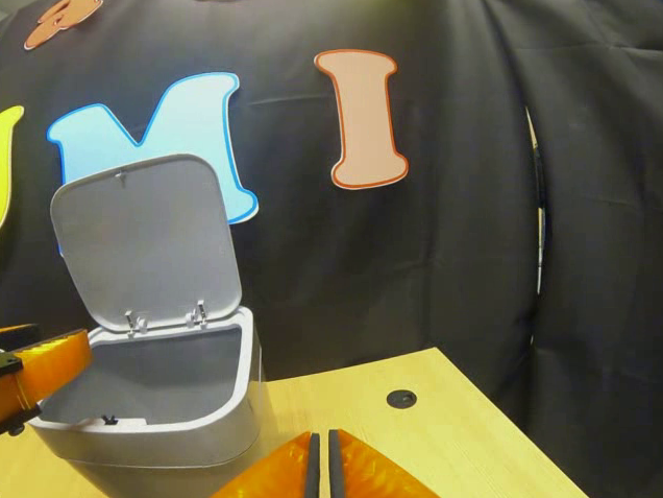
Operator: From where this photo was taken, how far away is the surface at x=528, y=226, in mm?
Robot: 579
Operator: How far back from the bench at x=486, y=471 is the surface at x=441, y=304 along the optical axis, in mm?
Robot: 352
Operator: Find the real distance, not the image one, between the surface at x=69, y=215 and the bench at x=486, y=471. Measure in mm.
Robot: 616
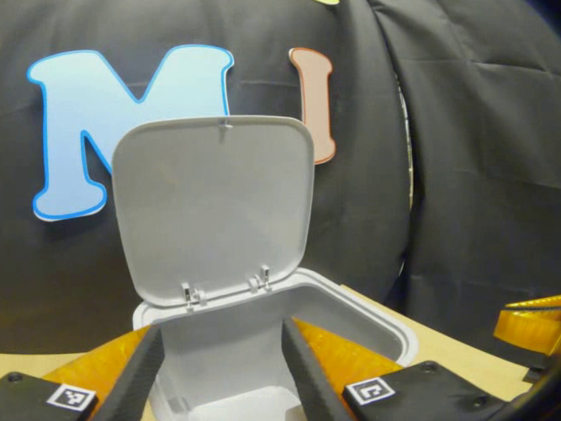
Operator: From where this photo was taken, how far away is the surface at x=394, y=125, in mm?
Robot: 602
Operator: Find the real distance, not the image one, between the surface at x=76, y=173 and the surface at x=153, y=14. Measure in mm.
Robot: 373
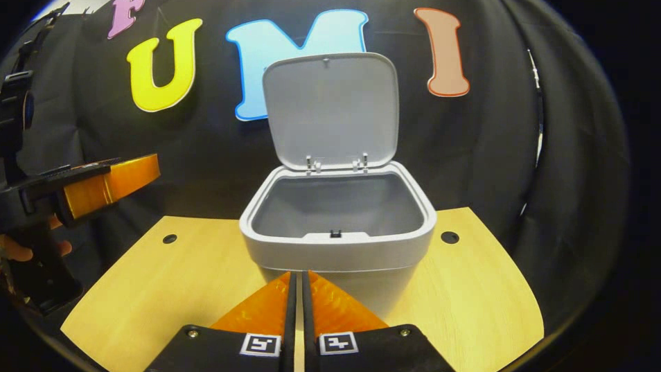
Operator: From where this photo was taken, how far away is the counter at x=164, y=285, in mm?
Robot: 373
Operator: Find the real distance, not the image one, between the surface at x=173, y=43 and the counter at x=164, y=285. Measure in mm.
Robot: 734
